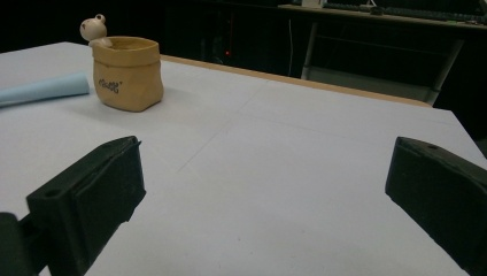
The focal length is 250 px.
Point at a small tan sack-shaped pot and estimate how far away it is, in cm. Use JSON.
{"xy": [129, 89], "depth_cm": 29.6}
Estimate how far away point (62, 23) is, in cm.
124.2
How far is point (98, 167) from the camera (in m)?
0.067
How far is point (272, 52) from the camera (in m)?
1.678
